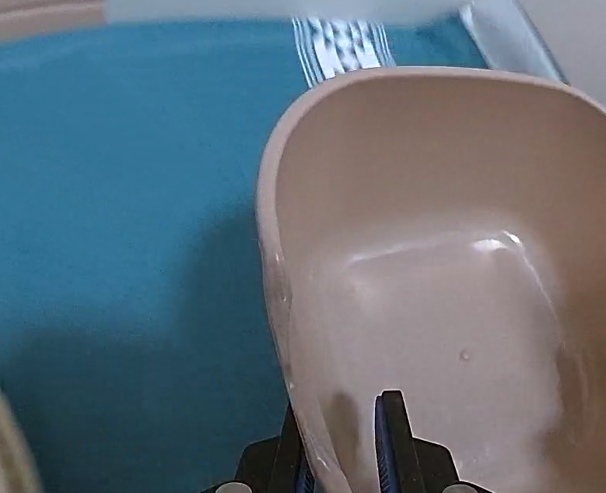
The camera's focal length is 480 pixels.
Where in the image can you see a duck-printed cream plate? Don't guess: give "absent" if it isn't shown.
absent
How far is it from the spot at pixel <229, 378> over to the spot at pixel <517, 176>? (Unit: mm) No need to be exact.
137
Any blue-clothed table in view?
Yes.
